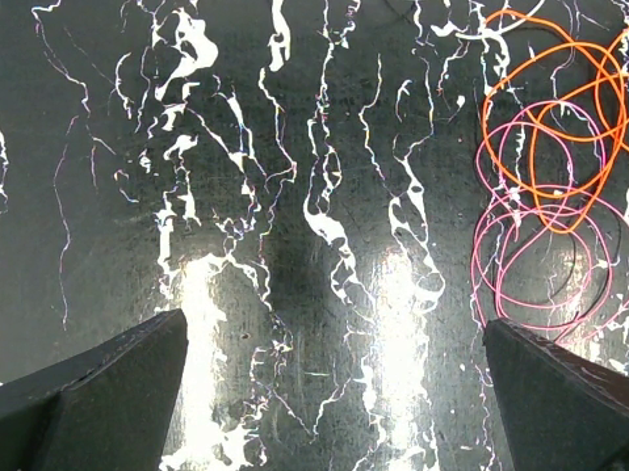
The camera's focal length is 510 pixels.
Input: need distance point 188,123 to point 537,99
[centimeters] Format: JSON
Output: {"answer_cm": 22.9}
Input: How far are point 468,201 and point 529,289 from each other? [centimeters] Format: JSON
Output: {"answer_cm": 7.2}
Input: In this picture, how far from the camera is point 15,59? [centimeters] Format: JSON
Output: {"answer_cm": 32.5}
Input: Work out how far point 468,201 is from the camera's viewpoint. [centimeters] Format: JSON
Output: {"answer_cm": 33.3}
Input: How long would a straight line from point 415,57 to point 15,59 be? [centimeters] Format: JSON
Output: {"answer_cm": 24.8}
Input: Estimate the camera's range to point 529,289. [centimeters] Format: JSON
Output: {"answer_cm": 33.3}
